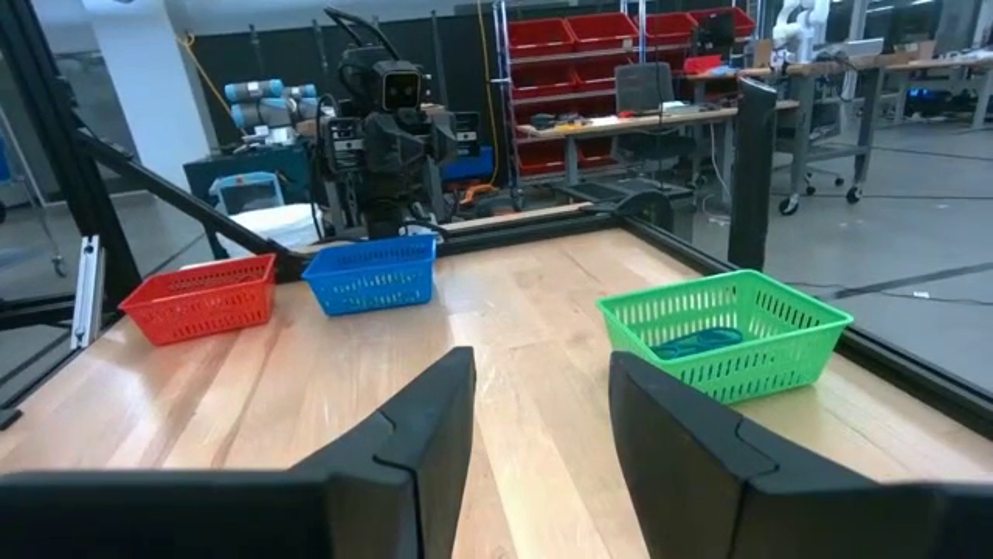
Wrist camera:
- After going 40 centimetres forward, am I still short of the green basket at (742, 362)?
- no
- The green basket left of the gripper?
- no
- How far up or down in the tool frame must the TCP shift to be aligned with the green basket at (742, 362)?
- down: 11.3 centimetres
